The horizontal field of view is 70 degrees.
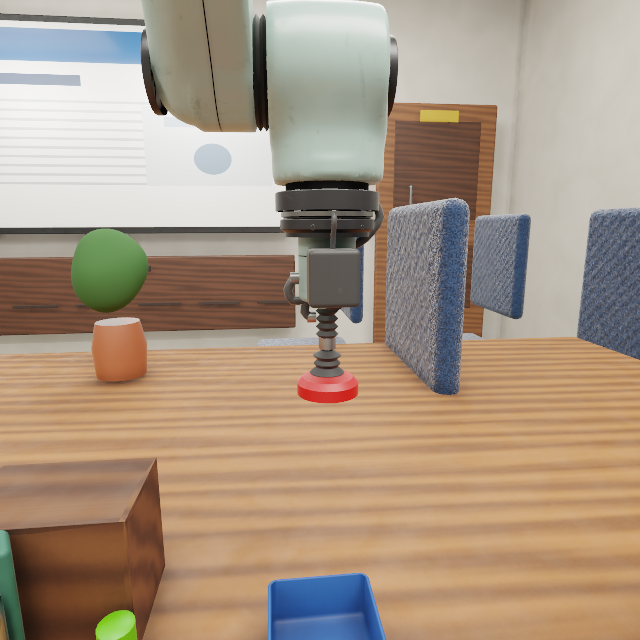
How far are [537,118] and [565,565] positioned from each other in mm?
3952

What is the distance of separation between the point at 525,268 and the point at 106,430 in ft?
6.06

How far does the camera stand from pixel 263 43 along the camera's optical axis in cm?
25.9

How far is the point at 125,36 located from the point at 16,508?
12.748ft

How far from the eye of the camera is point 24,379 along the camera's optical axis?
3.575 ft

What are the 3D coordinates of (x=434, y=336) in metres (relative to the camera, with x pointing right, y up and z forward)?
(0.245, -0.035, 0.979)

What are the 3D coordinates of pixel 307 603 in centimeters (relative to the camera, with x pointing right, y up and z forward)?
(-1.1, -25.6, 41.3)

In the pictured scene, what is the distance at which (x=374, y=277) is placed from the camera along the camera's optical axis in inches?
154.37

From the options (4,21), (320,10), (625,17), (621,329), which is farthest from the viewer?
(4,21)

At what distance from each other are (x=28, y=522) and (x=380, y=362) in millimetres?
941

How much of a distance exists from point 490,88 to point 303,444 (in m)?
4.08

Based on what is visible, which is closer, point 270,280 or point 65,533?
point 65,533

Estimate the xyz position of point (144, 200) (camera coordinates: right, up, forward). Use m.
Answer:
(-1.372, 0.934, 3.576)

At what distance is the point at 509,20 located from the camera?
12.436ft

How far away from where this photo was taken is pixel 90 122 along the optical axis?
3427mm

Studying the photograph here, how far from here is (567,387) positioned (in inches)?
40.20

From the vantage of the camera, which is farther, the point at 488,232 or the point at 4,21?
the point at 4,21

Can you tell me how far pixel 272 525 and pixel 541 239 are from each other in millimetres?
3682

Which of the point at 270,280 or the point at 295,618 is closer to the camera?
the point at 295,618

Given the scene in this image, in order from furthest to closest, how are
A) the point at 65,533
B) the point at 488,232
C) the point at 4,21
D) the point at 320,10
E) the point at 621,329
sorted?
the point at 4,21, the point at 488,232, the point at 621,329, the point at 65,533, the point at 320,10

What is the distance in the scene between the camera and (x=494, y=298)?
225.7 cm

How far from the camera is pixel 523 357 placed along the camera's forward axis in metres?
1.26

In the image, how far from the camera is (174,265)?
12.146 ft
